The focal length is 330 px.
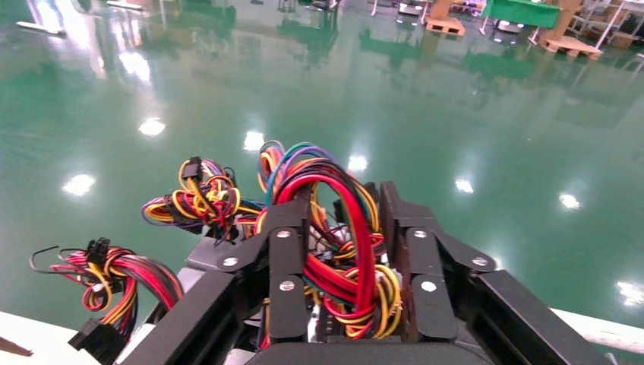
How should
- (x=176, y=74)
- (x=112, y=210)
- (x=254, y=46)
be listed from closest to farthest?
1. (x=112, y=210)
2. (x=176, y=74)
3. (x=254, y=46)

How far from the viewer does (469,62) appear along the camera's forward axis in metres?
3.892

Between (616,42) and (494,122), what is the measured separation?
506.2 centimetres

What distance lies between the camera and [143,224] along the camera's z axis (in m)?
1.586

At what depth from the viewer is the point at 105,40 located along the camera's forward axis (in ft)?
10.309

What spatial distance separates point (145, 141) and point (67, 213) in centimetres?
64.1

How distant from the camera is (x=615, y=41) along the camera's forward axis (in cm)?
573.8

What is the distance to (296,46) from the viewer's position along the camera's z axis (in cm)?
360.9

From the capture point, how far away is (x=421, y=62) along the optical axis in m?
3.678

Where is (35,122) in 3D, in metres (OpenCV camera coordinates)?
(-1.842, -0.408, 2.090)

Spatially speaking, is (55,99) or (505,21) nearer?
(55,99)

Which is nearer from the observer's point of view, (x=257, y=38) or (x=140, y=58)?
(x=140, y=58)

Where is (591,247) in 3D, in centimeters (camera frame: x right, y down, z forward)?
(147.1, 33.7, 180.2)

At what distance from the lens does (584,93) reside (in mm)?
3599

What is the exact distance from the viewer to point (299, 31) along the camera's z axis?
402.9 cm

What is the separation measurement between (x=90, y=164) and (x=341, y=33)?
10.777 ft

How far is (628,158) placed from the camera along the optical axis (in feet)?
8.491

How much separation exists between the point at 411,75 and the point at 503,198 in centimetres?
178.1

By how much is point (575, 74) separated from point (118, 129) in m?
4.964

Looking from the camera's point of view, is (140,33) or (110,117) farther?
(140,33)

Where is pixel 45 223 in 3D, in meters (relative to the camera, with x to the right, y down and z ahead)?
(-1.305, 0.173, 1.532)

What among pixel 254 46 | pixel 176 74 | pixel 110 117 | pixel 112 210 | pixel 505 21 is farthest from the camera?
pixel 505 21

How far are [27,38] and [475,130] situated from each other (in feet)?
13.173
